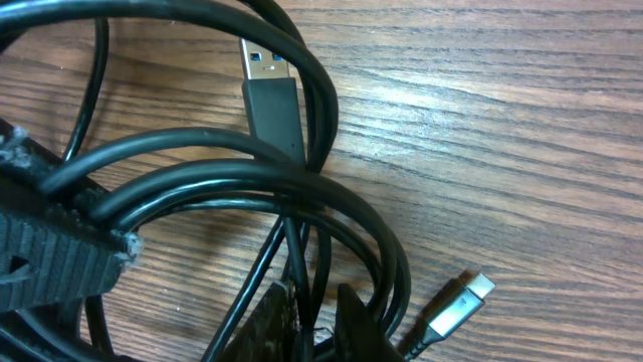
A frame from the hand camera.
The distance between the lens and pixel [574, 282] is 124mm.
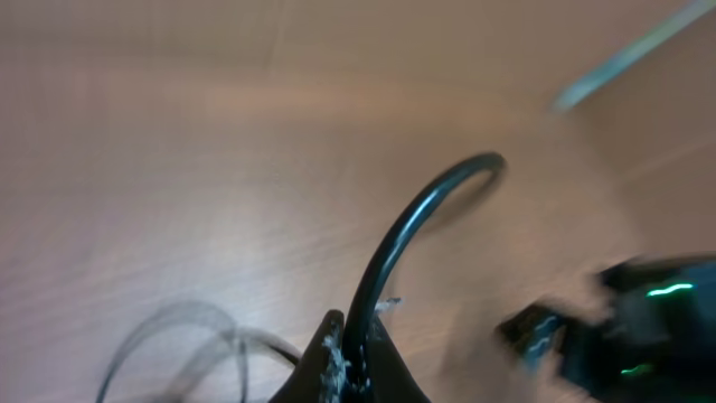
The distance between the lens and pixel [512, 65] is 685mm.
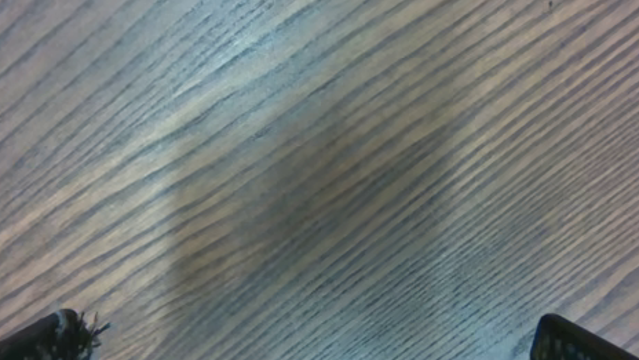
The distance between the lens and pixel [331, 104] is 173mm.
